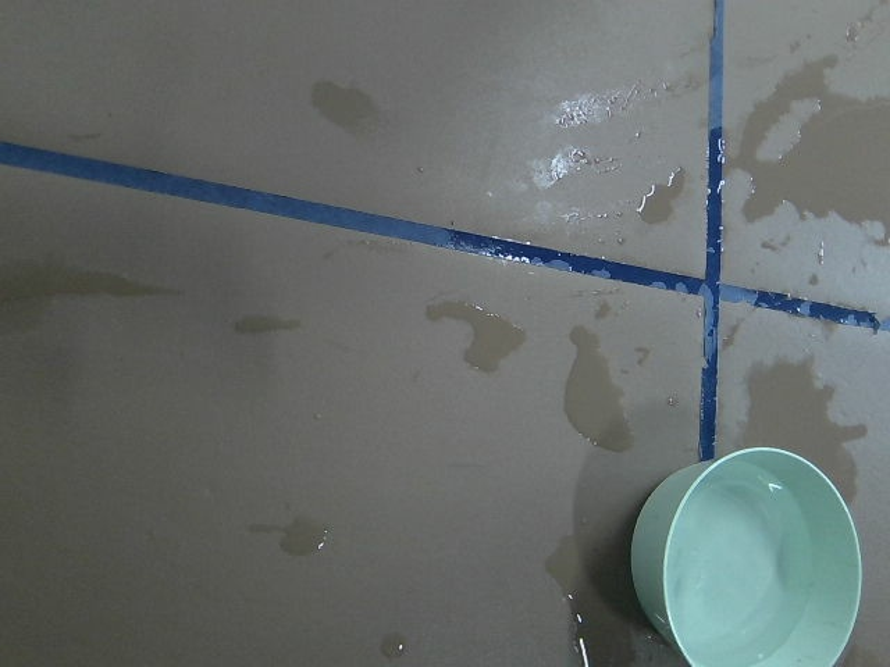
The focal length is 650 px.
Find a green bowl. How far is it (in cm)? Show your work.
Position in the image: (746, 562)
Edge pixels: (632, 557), (860, 557)
Size in pixels = 860 - 632 = 228 px
Physical size ≈ 12.0 cm
Distance from the camera = focal length · physical size / size in pixels = 650 · 12.0 / 228 = 34.2 cm
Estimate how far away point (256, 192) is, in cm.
29.9
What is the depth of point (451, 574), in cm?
30.9
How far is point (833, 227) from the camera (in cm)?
40.6
